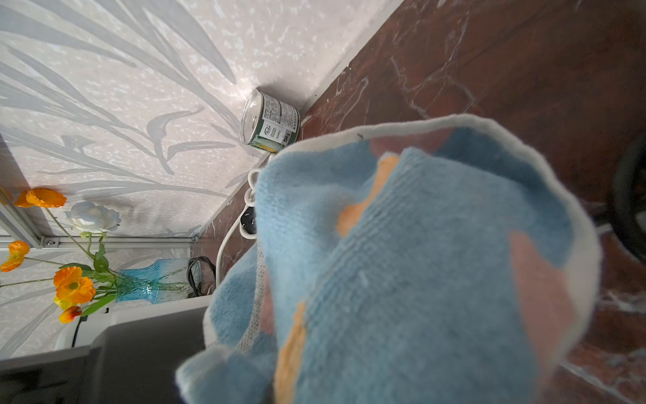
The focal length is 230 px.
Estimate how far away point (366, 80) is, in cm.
24.4
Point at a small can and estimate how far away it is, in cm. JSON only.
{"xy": [270, 124], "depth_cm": 30.9}
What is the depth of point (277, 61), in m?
0.300
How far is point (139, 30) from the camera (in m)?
0.245
